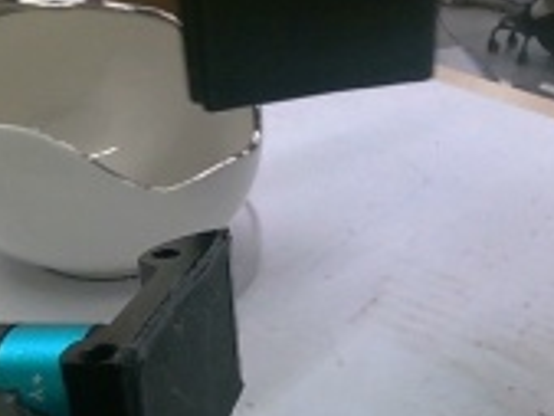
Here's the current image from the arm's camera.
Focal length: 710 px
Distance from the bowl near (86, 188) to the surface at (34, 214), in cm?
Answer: 2.4 centimetres
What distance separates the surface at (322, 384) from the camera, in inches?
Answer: 11.3 inches
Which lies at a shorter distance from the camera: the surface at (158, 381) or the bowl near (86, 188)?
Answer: the surface at (158, 381)
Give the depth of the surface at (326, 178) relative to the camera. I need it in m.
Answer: 0.460 metres
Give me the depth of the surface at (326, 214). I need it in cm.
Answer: 41.8 centimetres
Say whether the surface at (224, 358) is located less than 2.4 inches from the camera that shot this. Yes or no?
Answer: no
